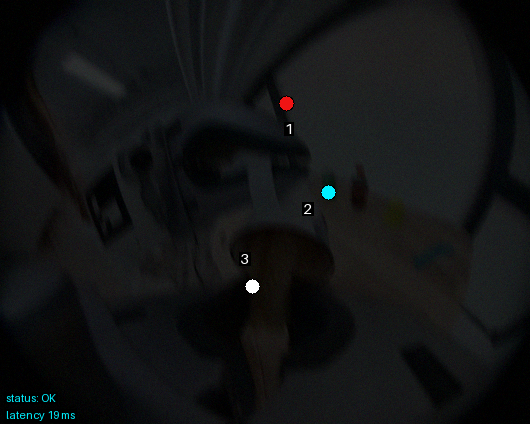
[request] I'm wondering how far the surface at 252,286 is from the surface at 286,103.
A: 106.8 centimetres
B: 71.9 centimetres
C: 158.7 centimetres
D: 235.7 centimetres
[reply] C
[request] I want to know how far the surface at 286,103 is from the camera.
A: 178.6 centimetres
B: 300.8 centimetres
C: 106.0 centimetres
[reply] C
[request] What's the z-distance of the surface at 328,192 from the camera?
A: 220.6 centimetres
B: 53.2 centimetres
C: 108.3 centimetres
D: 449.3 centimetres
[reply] B
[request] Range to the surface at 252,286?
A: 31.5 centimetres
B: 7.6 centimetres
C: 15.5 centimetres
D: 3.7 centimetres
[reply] B
